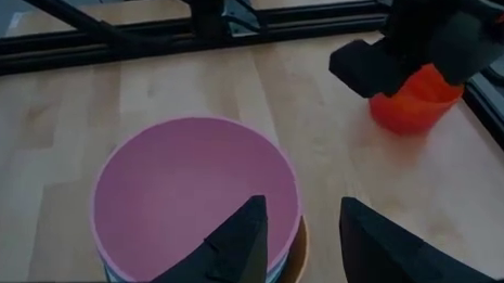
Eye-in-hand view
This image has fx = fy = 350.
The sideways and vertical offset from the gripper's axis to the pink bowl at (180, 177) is 8.8 cm to the left and 7.4 cm down.
